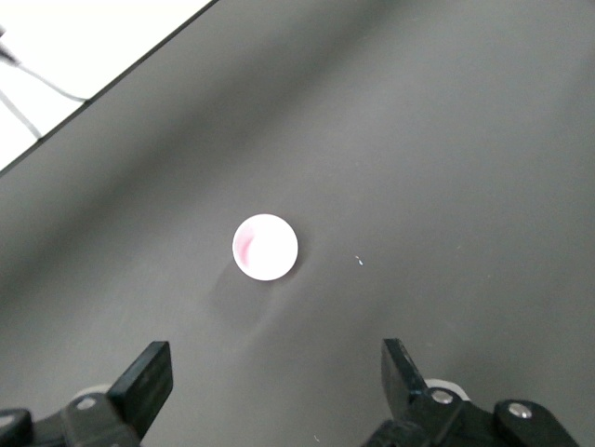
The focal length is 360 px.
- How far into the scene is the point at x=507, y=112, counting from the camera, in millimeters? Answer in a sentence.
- The camera is separated from the point at x=507, y=112 by 628 millimeters.
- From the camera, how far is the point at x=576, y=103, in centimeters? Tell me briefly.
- The depth of the point at x=576, y=103 is 66.1 centimeters.
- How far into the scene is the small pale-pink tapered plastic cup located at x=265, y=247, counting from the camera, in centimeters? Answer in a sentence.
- The small pale-pink tapered plastic cup located at x=265, y=247 is at a depth of 45.4 centimeters.
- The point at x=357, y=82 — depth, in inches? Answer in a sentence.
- The point at x=357, y=82 lies at roughly 23.0 inches from the camera.
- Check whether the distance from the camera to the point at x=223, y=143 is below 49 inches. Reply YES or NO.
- YES
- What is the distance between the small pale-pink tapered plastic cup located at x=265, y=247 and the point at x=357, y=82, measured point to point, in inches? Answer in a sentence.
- The Euclidean distance from the small pale-pink tapered plastic cup located at x=265, y=247 to the point at x=357, y=82 measures 12.6 inches.
